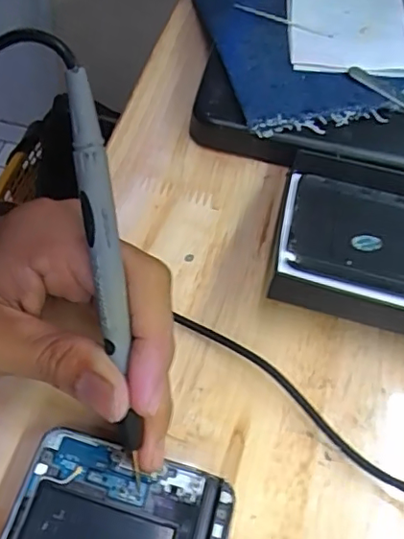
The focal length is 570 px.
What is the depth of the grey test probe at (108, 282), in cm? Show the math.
Edge pixels: (74, 66), (137, 449)
True span ≈ 13.0 cm
Apparent span = √((137 - 74)² + (449 - 66)²) = 388 px
Depth = focal length · true span / apparent span = 570 · 13.0 / 388 = 19.1 cm
